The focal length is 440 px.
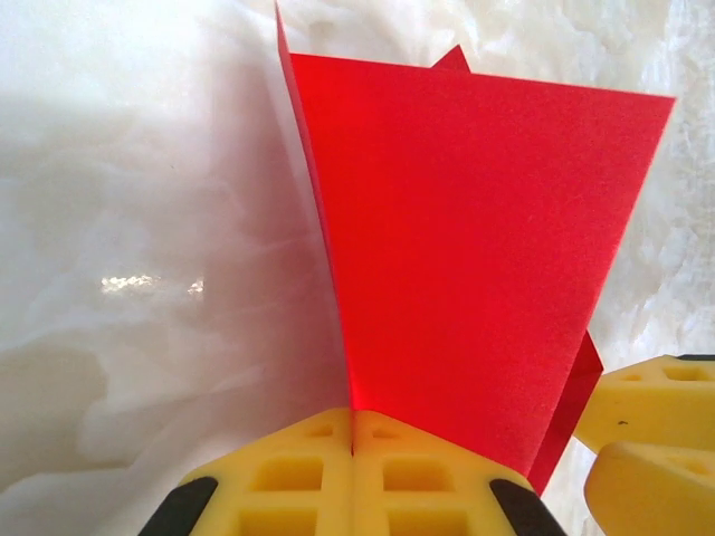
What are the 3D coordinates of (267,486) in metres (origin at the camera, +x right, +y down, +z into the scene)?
(-0.014, 0.035, 0.071)

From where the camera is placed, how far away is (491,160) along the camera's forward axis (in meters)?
0.10

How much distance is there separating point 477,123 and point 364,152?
0.086ft

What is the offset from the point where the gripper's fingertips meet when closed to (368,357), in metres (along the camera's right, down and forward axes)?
(0.004, -0.013, 0.014)

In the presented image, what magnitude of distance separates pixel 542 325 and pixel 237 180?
0.258ft

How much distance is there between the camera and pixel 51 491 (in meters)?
0.08

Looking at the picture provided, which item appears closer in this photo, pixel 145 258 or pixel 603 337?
pixel 145 258

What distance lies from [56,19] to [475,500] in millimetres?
106

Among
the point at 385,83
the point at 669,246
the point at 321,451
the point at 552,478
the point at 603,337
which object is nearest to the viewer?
the point at 321,451

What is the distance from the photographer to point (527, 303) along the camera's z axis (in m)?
0.10

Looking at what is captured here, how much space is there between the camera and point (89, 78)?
82 millimetres

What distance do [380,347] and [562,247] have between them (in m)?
0.05

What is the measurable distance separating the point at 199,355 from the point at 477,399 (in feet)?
0.22

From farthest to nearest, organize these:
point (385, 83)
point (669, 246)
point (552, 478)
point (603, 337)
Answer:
point (669, 246), point (603, 337), point (552, 478), point (385, 83)

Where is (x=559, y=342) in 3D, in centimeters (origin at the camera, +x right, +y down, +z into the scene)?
(4.9, 1.7, 10.3)

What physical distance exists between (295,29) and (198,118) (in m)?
0.04

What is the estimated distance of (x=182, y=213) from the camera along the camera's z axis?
9.3cm

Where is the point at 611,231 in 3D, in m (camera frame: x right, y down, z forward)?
(0.060, -0.009, 0.100)

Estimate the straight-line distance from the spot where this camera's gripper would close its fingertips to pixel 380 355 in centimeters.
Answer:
2.1

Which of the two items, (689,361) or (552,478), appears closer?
(689,361)

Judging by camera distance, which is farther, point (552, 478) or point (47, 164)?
point (552, 478)

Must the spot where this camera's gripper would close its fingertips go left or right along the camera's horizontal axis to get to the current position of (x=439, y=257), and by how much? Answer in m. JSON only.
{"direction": "right", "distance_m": 0.020}

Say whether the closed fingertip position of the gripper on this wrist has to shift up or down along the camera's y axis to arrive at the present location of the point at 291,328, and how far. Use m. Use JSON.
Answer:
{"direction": "up", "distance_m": 0.020}

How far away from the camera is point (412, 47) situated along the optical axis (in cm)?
13.2

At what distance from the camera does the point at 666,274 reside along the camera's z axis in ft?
0.85

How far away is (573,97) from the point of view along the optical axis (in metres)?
0.10

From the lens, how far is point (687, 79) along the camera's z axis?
27.3 cm
